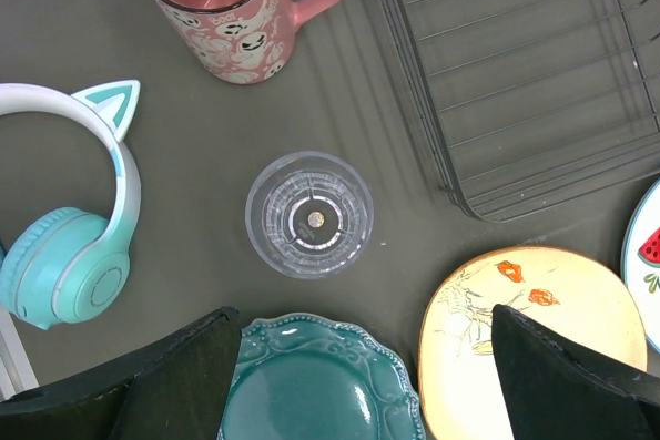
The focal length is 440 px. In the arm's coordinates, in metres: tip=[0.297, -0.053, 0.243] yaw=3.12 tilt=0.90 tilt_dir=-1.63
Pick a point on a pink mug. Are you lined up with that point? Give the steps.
Pink mug: at (240, 36)
Where the gripper would land if lowered vertically: (352, 289)
Error right in the picture ≈ -0.074 m
Error up in the picture ≈ 0.167 m
Picture right, in the arm's axes = (cos(yaw), sin(yaw)) = (cos(3.12), sin(3.12)) = (-1.000, 0.022)
Picture up, in the arm's axes = (-sin(yaw), cos(yaw)) = (-0.022, -1.000)
Move = error right * picture right + error up * picture up = -0.074 * (-1.000, 0.022) + 0.167 * (-0.022, -1.000) = (0.070, -0.169) m
Goal = tip + move = (0.297, -0.053) + (0.070, -0.169) = (0.367, -0.222) m
Length of the move = sqrt(0.070^2 + (-0.169)^2) = 0.183 m
Lined up (within 0.02 m)? 0.183 >= 0.02, so no
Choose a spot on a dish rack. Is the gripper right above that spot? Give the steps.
Dish rack: at (556, 99)
Where the gripper would land if lowered vertically: (352, 289)
Error right in the picture ≈ 0.179 m
Error up in the picture ≈ 0.167 m
Picture right, in the arm's axes = (cos(yaw), sin(yaw)) = (cos(3.12), sin(3.12)) = (-1.000, 0.022)
Picture up, in the arm's axes = (-sin(yaw), cos(yaw)) = (-0.022, -1.000)
Move = error right * picture right + error up * picture up = 0.179 * (-1.000, 0.022) + 0.167 * (-0.022, -1.000) = (-0.183, -0.163) m
Goal = tip + move = (0.297, -0.053) + (-0.183, -0.163) = (0.114, -0.216) m
Length of the move = sqrt((-0.183)^2 + (-0.163)^2) = 0.245 m
Lined up (within 0.02 m)? 0.245 >= 0.02, so no
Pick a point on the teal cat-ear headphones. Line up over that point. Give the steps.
Teal cat-ear headphones: at (64, 268)
Where the gripper would land if lowered vertically: (352, 289)
Error right in the picture ≈ -0.196 m
Error up in the picture ≈ 0.017 m
Picture right, in the arm's axes = (cos(yaw), sin(yaw)) = (cos(3.12), sin(3.12)) = (-1.000, 0.022)
Picture up, in the arm's axes = (-sin(yaw), cos(yaw)) = (-0.022, -1.000)
Move = error right * picture right + error up * picture up = -0.196 * (-1.000, 0.022) + 0.017 * (-0.022, -1.000) = (0.196, -0.021) m
Goal = tip + move = (0.297, -0.053) + (0.196, -0.021) = (0.493, -0.074) m
Length of the move = sqrt(0.196^2 + (-0.021)^2) = 0.197 m
Lined up before the move (within 0.02 m)? 0.197 >= 0.02, so no
